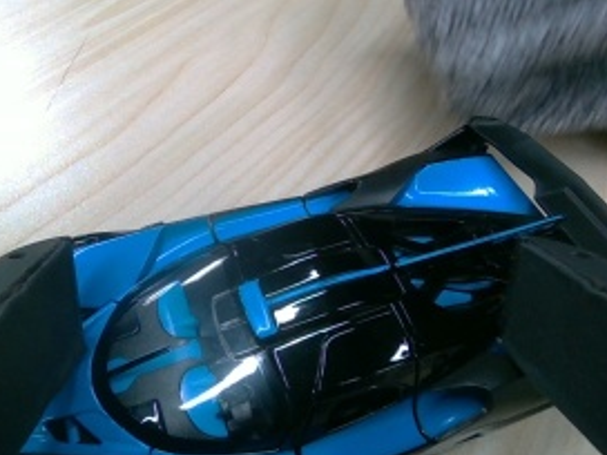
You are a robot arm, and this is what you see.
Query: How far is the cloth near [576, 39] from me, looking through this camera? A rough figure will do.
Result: It's roughly 15 centimeters from the lens.
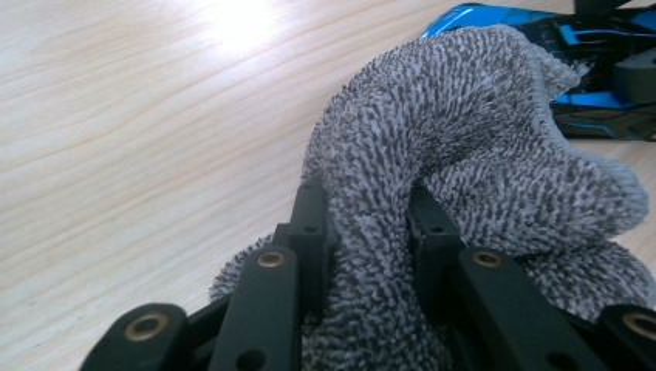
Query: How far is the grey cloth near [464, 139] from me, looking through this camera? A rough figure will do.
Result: It's roughly 9 centimeters from the lens.
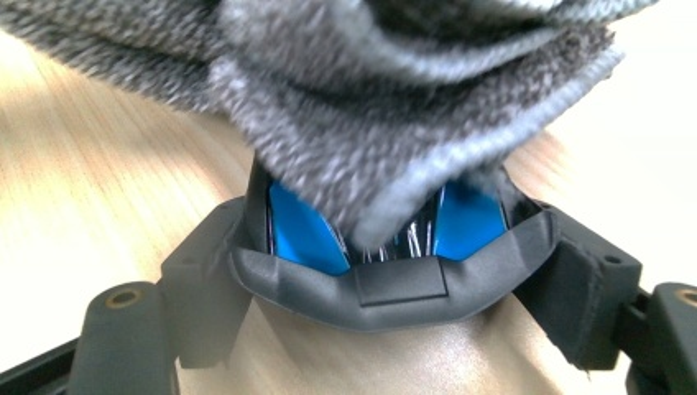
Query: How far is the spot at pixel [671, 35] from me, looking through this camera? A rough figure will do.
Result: It's roughly 15 centimeters from the lens.
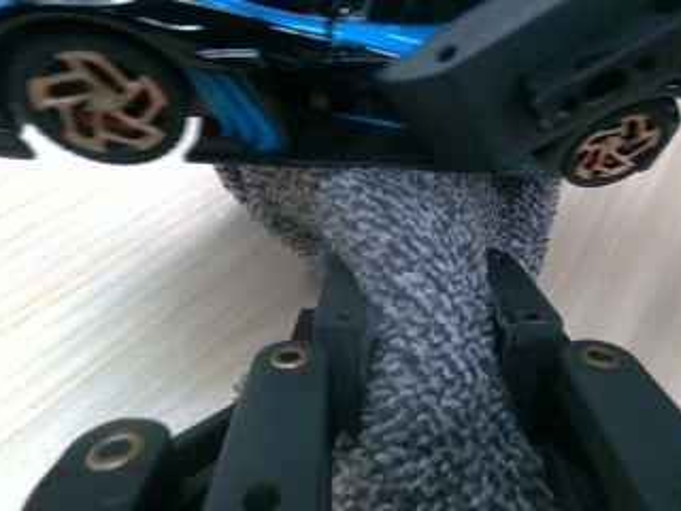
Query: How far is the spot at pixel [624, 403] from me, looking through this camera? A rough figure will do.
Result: It's roughly 6 centimeters from the lens.
